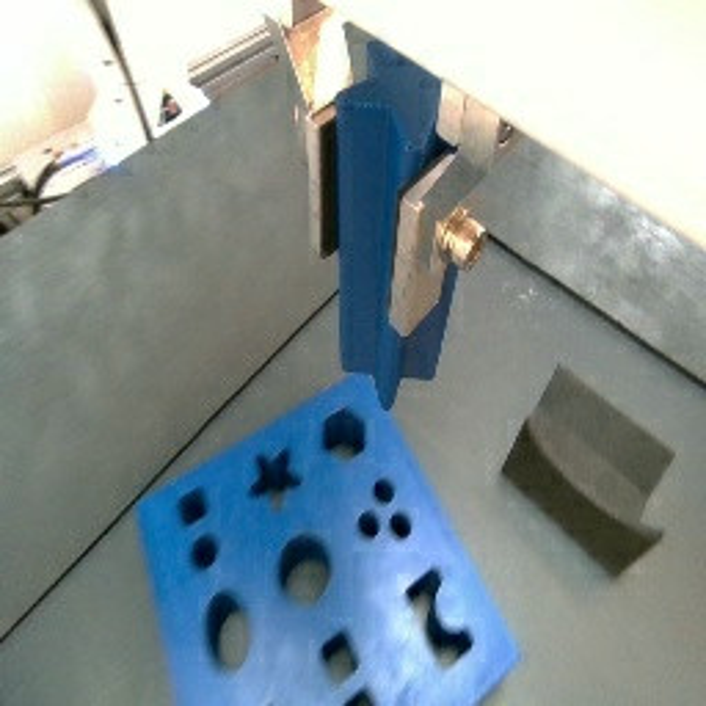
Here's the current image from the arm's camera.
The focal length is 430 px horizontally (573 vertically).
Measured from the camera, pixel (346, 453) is 43.8 cm away.
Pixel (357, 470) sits 38.2 cm from the camera.
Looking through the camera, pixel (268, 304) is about 49.3 cm away.
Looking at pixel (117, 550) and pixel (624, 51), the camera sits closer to pixel (624, 51).
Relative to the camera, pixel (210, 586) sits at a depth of 33.6 cm.
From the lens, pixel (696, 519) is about 41.3 cm away.
